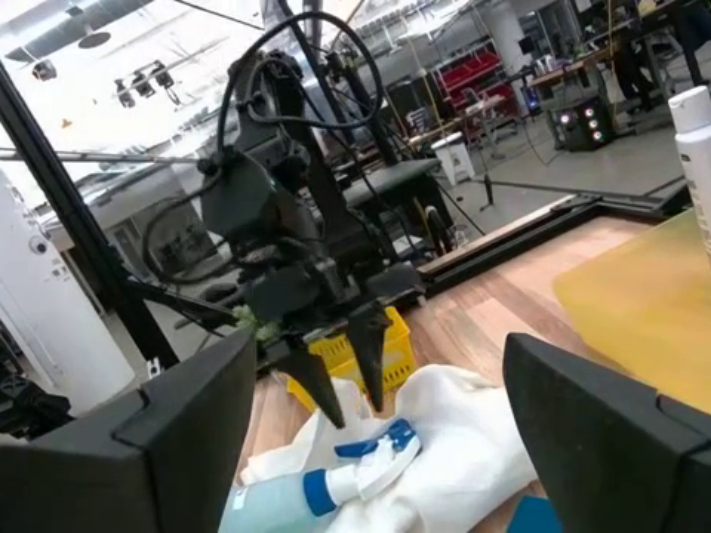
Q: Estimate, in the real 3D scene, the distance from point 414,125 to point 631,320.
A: 4654 millimeters
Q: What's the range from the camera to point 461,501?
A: 318 millimeters
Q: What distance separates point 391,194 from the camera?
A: 1219 millimeters
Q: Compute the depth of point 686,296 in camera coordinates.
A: 468 millimeters
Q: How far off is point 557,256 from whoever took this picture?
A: 692 millimeters
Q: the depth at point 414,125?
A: 4864 millimeters
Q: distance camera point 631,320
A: 459 millimeters
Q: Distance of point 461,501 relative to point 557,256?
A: 463 millimeters
